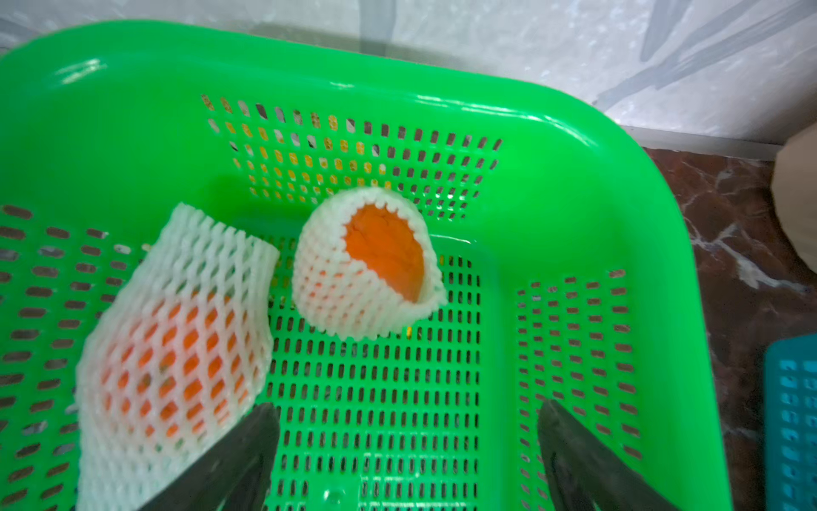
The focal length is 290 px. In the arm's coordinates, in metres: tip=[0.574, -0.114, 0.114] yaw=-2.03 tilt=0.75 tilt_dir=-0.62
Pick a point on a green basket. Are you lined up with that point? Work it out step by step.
Green basket: at (575, 199)
Where the gripper would land, going straight down: (387, 381)
Offset right in the picture: about 0.078 m
Offset up in the picture: about 0.080 m
Picture right, in the arm's axes = (cos(yaw), sin(yaw)) = (cos(-2.03), sin(-2.03)) = (-0.443, -0.896)
Picture up, in the arm's axes = (-sin(yaw), cos(yaw)) = (0.896, -0.443)
Move = offset right * picture right + offset up * picture up = 0.078 * (-0.443, -0.896) + 0.080 * (0.896, -0.443) = (0.037, -0.105) m
Goal = tip + move = (0.574, -0.114) + (0.037, -0.105) = (0.611, -0.219) m
Length of the move = sqrt(0.037^2 + (-0.105)^2) = 0.111 m
Lined up (within 0.02 m)? 0.111 >= 0.02, so no
